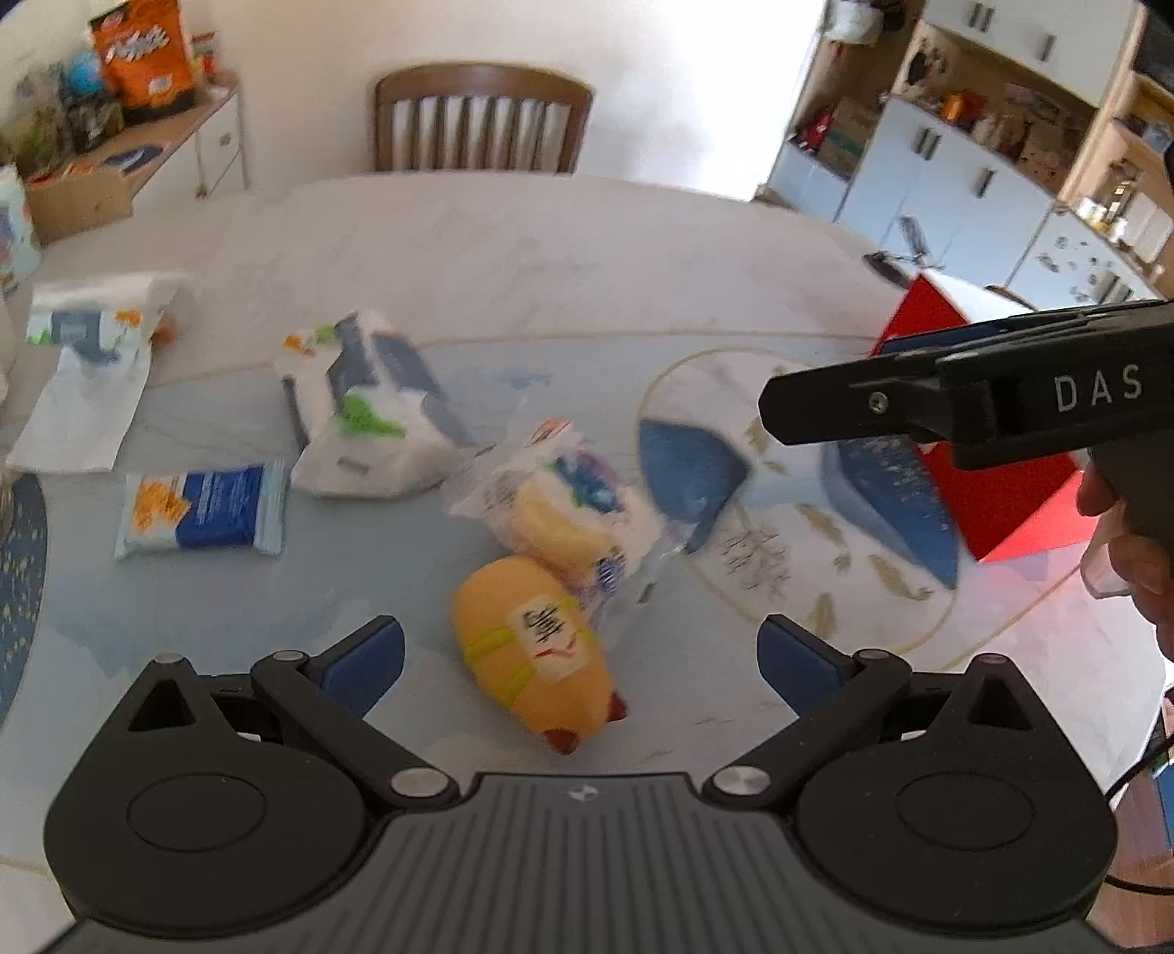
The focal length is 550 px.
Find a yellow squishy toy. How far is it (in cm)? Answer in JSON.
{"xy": [535, 649], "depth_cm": 18.4}
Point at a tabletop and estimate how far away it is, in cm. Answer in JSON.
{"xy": [587, 257], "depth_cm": 44.6}
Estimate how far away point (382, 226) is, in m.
0.427
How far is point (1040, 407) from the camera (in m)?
0.077
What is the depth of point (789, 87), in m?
1.066
